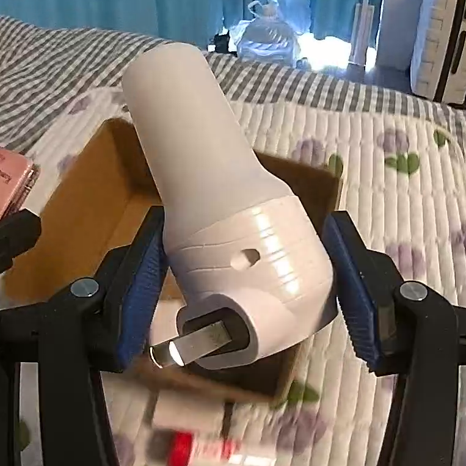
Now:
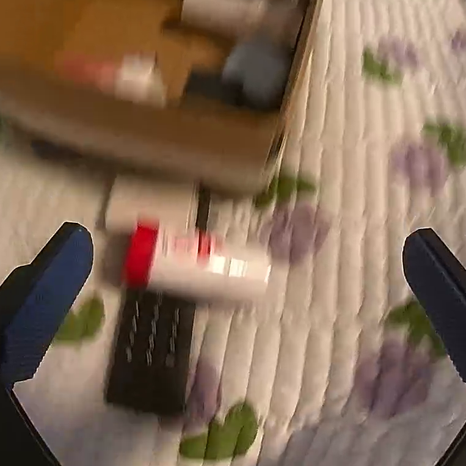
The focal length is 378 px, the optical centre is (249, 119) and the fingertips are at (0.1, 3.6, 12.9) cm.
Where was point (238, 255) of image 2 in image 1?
[252, 452]
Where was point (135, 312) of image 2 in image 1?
out of view
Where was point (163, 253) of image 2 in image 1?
[196, 456]
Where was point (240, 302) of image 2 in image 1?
out of view
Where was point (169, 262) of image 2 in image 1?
[200, 461]
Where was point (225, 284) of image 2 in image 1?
out of view
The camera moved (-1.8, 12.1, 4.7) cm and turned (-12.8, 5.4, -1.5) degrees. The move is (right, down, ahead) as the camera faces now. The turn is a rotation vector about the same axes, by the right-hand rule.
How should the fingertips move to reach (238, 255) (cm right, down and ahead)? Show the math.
Same point in image 1: (252, 452)
Lens distortion: too large to triangulate
Depth: about 19.2 cm
Right of the camera: about -0.6 cm
Down from the camera: about 7.3 cm
Offset = (right, down, depth) - fingertips = (-0.6, 7.3, 19.2) - (0.1, 3.6, 12.9) = (-0.7, 3.7, 6.3) cm
Between the fingers? no
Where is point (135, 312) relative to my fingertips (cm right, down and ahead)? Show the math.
Same point in image 1: out of view, so can't triangulate
Depth: about 18.6 cm
Right of the camera: about -6.4 cm
Down from the camera: about 10.9 cm
Offset = (right, down, depth) - fingertips = (-6.4, 10.9, 18.6) - (0.1, 3.6, 12.9) = (-6.5, 7.3, 5.7) cm
Between the fingers? no
